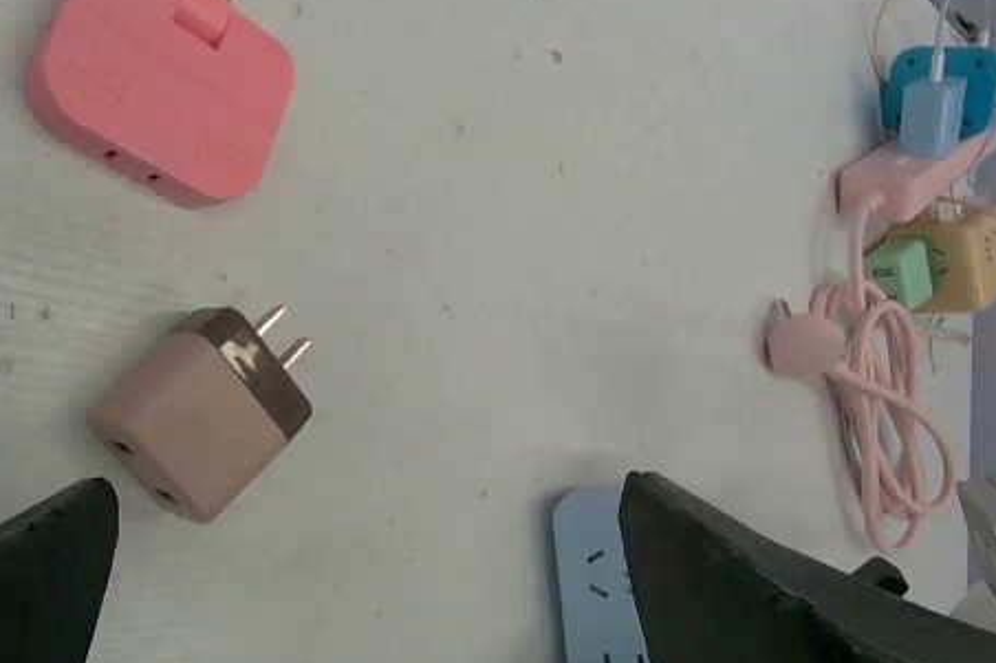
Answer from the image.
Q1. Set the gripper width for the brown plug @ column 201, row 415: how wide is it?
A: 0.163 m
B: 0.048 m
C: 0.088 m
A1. B

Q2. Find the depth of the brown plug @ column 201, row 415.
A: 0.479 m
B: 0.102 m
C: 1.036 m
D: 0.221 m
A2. D

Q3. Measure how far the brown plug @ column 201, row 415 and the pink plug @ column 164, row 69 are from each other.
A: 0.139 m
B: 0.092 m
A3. B

